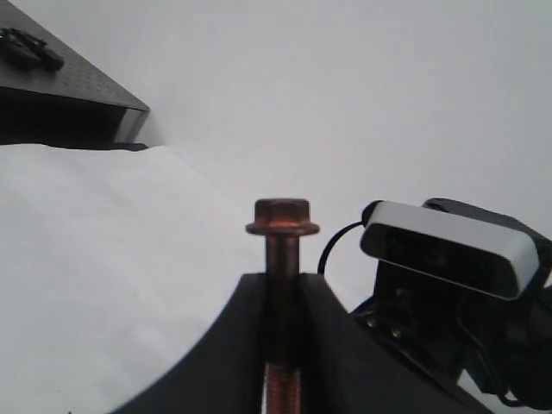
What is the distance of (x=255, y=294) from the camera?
100 millimetres

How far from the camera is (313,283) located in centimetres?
10.7

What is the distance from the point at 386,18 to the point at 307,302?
2.147 feet

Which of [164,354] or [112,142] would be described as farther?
[112,142]

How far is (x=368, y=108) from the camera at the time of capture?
689mm

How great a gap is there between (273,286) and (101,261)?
1.248ft

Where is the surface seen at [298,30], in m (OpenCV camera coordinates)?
(0.037, -0.262, 0.708)

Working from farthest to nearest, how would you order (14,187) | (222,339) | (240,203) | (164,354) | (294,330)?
(240,203)
(14,187)
(164,354)
(294,330)
(222,339)

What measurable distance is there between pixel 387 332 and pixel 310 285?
10.9 centimetres

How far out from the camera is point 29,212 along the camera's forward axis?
44.2cm

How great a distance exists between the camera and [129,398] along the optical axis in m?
0.322

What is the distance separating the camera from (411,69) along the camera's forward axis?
661 mm

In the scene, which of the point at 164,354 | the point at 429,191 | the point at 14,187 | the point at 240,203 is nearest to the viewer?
the point at 164,354

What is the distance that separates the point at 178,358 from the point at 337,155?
0.436m

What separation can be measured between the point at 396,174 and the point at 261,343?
0.629 meters

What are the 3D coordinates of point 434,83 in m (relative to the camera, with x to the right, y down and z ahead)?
(0.240, -0.161, 0.653)

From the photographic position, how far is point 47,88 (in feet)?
1.978

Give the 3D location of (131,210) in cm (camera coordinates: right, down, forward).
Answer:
(-19.2, 2.9, 56.5)

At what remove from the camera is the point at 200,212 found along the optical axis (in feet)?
2.258

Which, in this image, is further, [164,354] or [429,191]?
[429,191]

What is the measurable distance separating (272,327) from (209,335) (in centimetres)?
2.7

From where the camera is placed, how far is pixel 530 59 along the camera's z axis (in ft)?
2.009
